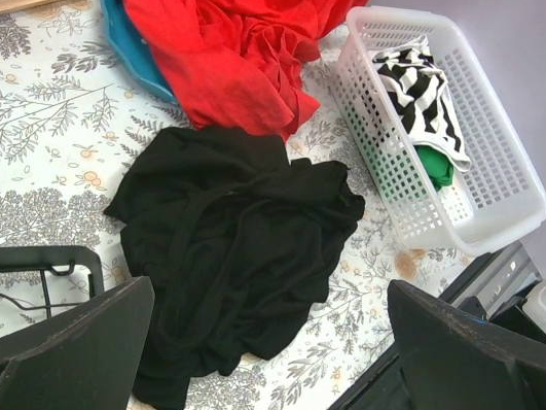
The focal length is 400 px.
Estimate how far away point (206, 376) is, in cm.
37.6
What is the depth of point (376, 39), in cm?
56.4
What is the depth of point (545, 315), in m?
0.407
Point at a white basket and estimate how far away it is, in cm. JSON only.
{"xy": [494, 202], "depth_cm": 64.0}
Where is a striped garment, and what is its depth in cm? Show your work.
Position in the image: (414, 83)
Edge pixels: (398, 47), (459, 170)
Size in the image = sqrt((459 - 398)^2 + (170 - 47)^2) = 137 px
Real size ≈ 20.2 cm
Depth = focal length * real size / size in the image = 400 * 20.2 / 137 = 59.0 cm
